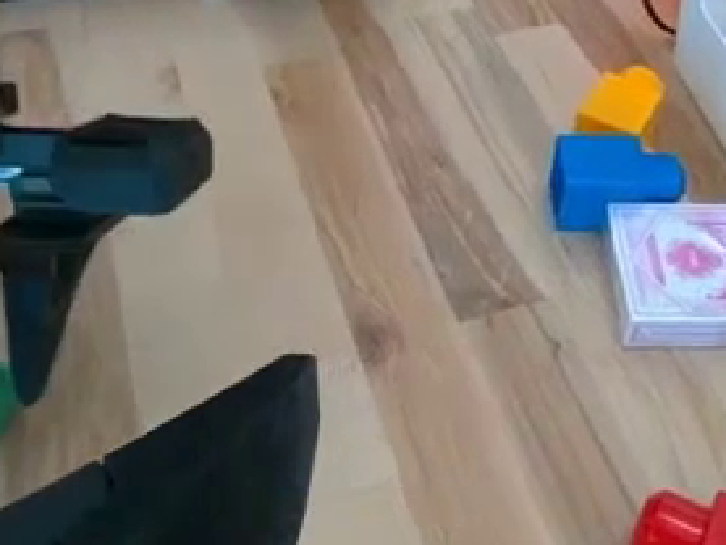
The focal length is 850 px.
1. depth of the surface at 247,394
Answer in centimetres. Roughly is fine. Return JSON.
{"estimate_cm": 10}
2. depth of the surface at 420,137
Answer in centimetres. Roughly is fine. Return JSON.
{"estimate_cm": 43}
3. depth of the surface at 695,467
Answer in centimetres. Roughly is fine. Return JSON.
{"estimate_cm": 31}
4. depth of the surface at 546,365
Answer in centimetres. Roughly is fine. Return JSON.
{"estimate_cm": 34}
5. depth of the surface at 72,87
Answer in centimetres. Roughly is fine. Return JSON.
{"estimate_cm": 46}
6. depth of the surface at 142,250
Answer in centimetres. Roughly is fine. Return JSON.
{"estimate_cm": 39}
